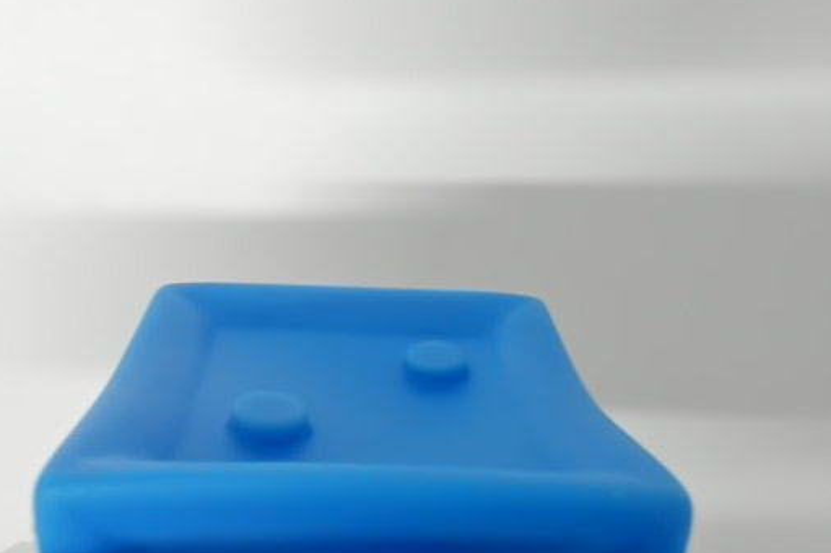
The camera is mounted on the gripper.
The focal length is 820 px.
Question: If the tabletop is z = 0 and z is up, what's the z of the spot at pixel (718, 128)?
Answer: 0 centimeters

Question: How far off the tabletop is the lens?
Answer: 19 centimeters

